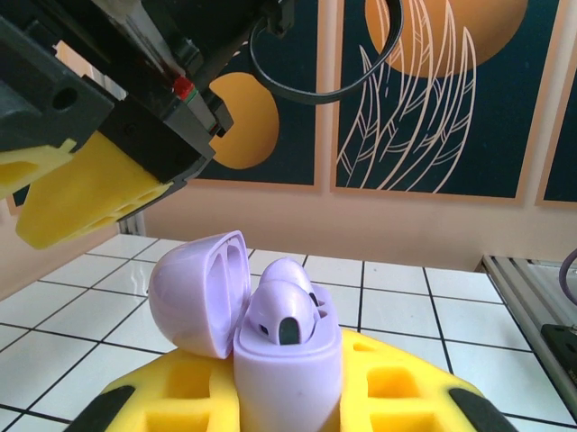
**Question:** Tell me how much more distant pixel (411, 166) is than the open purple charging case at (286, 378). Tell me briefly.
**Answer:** Around 575 mm, I think.

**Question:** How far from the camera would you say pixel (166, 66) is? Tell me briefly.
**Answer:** It's about 99 mm away.

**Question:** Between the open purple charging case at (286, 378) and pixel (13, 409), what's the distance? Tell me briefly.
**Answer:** About 411 mm.

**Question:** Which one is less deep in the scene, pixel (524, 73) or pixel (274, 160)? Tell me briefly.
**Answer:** It's pixel (524, 73).

